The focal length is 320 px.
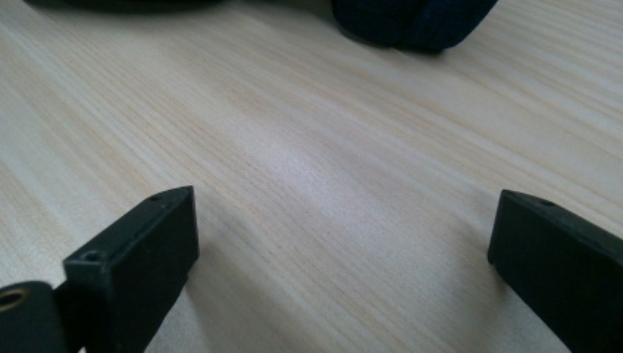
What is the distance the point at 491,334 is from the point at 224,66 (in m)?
0.14

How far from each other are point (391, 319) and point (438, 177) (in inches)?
2.01

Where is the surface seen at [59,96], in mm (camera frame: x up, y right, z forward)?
(34, -106, 133)

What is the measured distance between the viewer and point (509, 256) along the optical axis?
80mm

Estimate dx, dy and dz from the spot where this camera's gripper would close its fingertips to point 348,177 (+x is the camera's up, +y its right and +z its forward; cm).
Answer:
(0.6, 0.5, 0.1)

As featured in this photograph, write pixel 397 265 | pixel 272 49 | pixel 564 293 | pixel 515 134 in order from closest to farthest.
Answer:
1. pixel 564 293
2. pixel 397 265
3. pixel 515 134
4. pixel 272 49

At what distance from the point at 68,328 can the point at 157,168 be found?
7.5 centimetres

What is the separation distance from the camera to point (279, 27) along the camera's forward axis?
0.15 m

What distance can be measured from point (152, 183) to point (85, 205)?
2.3 centimetres

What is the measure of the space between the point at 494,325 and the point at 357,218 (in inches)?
1.95

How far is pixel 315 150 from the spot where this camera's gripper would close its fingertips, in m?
0.02

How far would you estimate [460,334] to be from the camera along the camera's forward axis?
0.09 m

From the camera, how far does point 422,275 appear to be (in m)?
0.10

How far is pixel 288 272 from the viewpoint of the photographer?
0.10 m

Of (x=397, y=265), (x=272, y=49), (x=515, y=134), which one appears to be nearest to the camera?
(x=397, y=265)

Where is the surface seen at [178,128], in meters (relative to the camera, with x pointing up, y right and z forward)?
(0.019, -0.052, 0.124)

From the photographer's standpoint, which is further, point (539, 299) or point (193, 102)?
point (193, 102)

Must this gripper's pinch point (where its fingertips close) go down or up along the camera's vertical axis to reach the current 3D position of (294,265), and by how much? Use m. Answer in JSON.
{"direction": "down", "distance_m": 0.021}

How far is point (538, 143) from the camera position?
0.391ft

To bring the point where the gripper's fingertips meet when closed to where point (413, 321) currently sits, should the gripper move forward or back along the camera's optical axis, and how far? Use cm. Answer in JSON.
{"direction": "back", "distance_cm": 2.1}

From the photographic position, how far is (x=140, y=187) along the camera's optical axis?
0.369 feet

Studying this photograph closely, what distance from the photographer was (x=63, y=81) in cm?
13.7

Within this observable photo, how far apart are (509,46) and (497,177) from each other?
7.0 cm

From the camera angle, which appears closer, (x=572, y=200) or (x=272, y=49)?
(x=572, y=200)

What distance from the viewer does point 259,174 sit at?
0.11 meters

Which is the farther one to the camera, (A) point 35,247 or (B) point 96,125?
(B) point 96,125

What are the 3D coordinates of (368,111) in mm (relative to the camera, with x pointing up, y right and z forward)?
(26, 23, 127)
